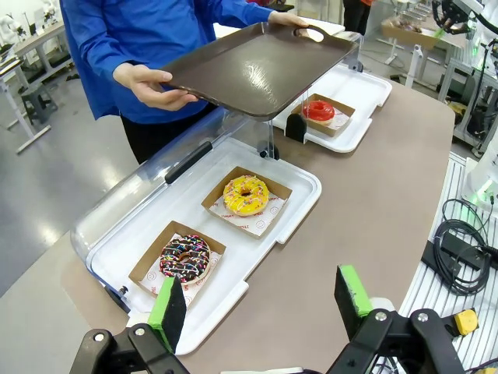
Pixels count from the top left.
The yellow donut at pixel (246,195) is approximately 9.2 cm in width.
The camera sees the sprinkled donut at pixel (185,256) at a depth of 47.6 cm.
Taking depth into account, the sprinkled donut at pixel (185,256) and the yellow donut at pixel (246,195) are 18.2 cm apart.
Judging by eye, the yellow donut at pixel (246,195) is 58.0 cm from the camera.
